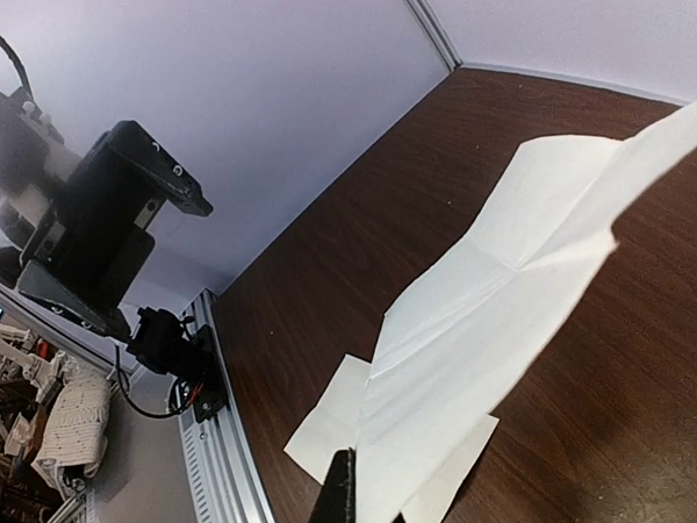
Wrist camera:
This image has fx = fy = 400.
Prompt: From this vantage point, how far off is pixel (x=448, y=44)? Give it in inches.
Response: 28.7 inches

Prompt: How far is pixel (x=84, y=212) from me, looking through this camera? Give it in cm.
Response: 18.7 centimetres

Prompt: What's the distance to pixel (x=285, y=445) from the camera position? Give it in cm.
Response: 43.3 centimetres

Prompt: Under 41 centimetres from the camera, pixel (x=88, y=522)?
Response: nope

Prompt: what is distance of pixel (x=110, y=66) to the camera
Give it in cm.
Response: 51.7 centimetres

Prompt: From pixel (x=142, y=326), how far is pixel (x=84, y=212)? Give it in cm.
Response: 37.9 centimetres

